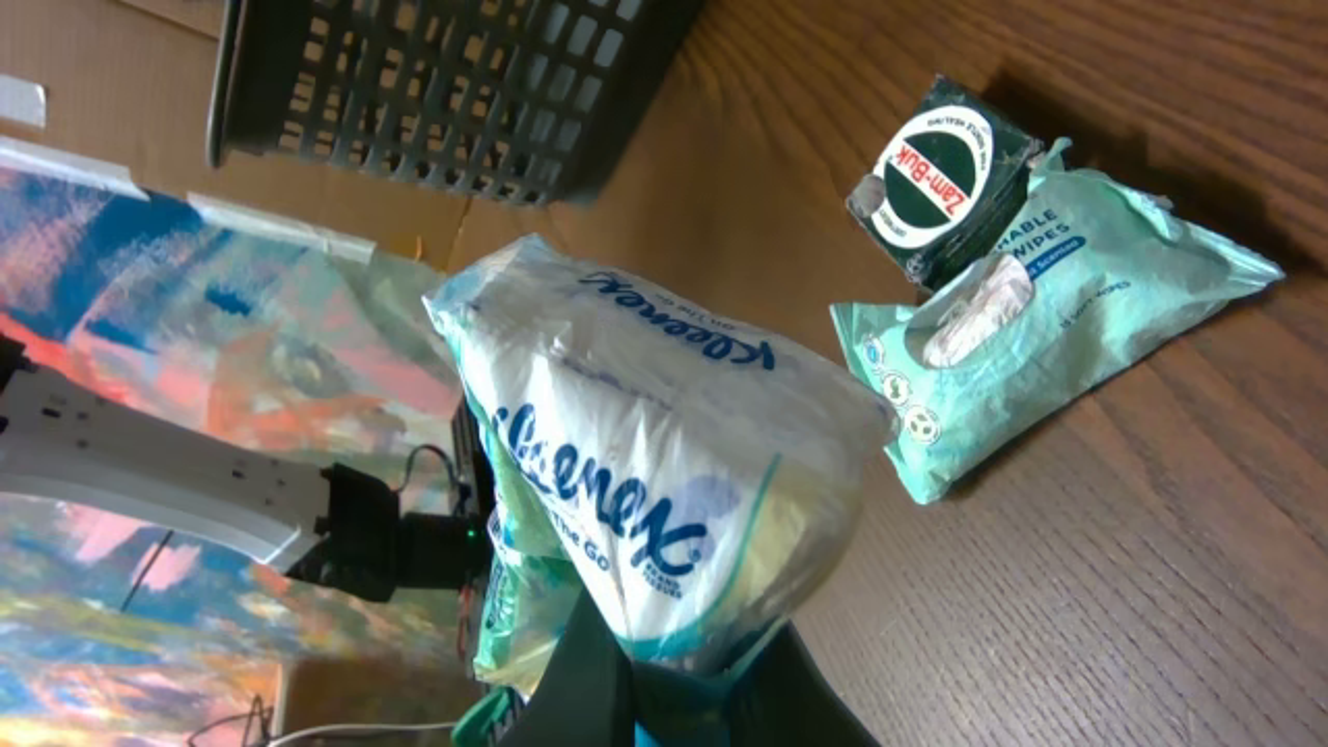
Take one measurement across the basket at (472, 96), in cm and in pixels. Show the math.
Actual span ≈ 29.6 cm
Edges: (212, 101), (648, 101)
Span in the image = 648 − 212 = 436 px
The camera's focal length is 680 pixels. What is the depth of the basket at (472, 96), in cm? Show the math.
Depth = focal length × actual span ÷ span in the image = 680 × 29.6 ÷ 436 = 46.2 cm
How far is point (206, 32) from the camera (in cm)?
75.5
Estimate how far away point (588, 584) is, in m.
0.076
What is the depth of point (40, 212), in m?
0.830
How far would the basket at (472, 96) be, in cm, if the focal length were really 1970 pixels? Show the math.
Depth = focal length × actual span ÷ span in the image = 1970 × 29.6 ÷ 436 = 133.7 cm
